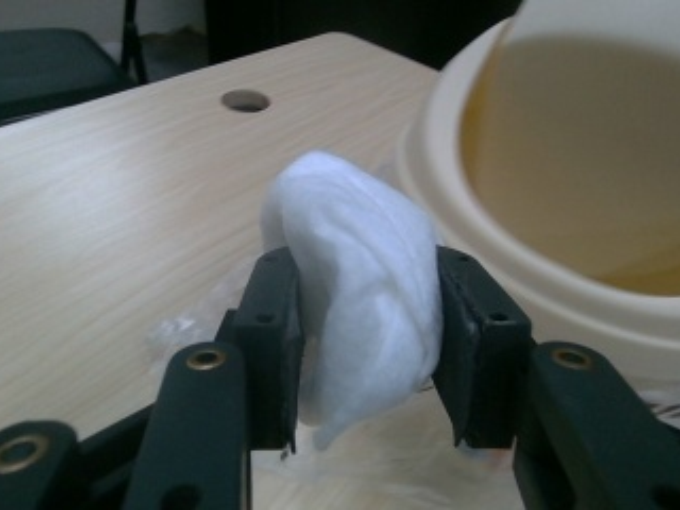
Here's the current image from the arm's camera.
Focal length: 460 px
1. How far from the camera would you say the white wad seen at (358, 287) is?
approximately 0.088 m
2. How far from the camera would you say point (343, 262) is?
approximately 0.090 m
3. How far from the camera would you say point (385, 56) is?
approximately 0.595 m
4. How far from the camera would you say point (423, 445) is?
approximately 0.236 m
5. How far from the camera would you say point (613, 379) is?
approximately 0.066 m
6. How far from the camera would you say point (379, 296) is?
approximately 0.088 m
